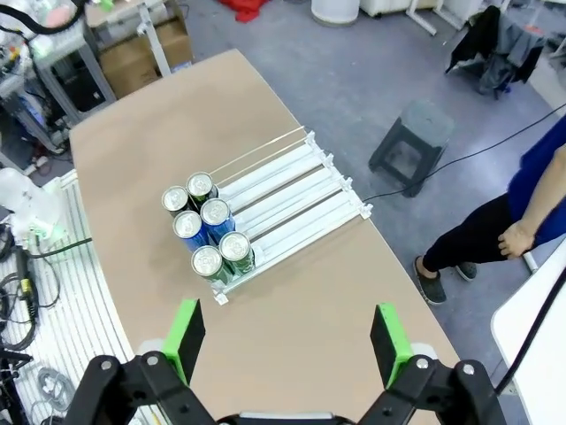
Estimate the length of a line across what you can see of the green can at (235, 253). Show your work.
Actual size ≈ 5.2 cm
Edges: (224, 259), (251, 246)
Size in pixels = √((251 − 224)² + (259 − 246)²) = 30 px
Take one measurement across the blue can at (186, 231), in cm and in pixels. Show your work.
Actual size ≈ 5.1 cm
Edges: (178, 236), (202, 224)
Size in pixels = √((202 − 178)² + (236 − 224)²) = 27 px
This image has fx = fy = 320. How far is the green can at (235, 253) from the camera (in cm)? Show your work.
Depth = focal length × actual size / size in pixels = 320 × 5.2 / 30 = 55.5 cm
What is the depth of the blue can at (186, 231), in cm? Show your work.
Depth = focal length × actual size / size in pixels = 320 × 5.1 / 27 = 60.4 cm
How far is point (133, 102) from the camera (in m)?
0.935
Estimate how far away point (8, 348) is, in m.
0.700
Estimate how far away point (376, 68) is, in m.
2.042
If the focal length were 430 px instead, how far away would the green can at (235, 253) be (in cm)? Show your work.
Depth = focal length × actual size / size in pixels = 430 × 5.2 / 30 = 74.5 cm
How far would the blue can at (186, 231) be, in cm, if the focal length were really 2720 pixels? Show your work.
Depth = focal length × actual size / size in pixels = 2720 × 5.1 / 27 = 513.8 cm
